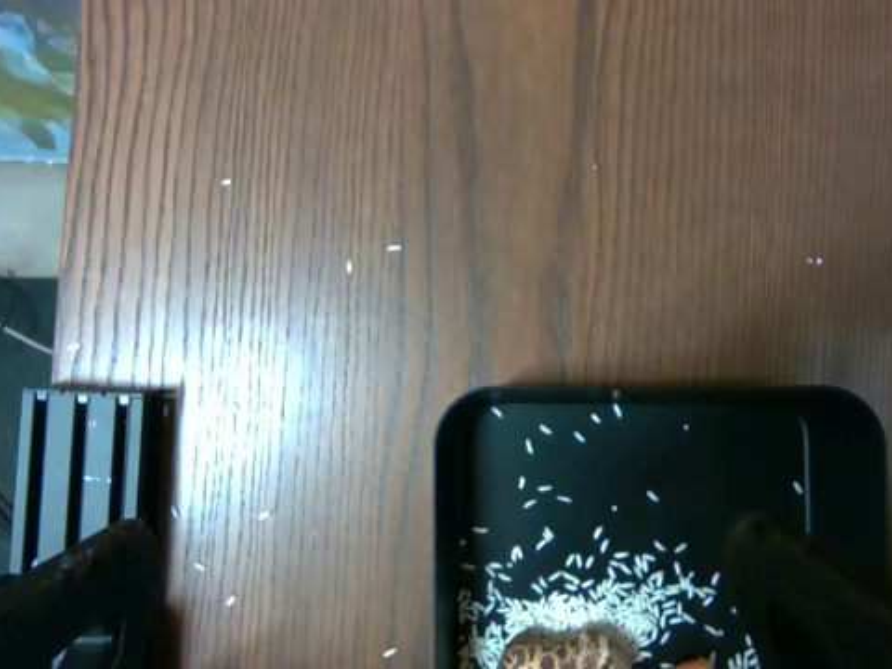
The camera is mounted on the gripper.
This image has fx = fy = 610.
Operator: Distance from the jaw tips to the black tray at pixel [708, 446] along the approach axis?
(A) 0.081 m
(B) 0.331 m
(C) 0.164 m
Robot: C
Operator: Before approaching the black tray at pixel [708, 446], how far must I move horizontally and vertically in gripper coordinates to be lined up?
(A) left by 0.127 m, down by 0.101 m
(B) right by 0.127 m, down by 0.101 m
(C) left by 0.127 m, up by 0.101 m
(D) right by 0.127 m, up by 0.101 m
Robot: B
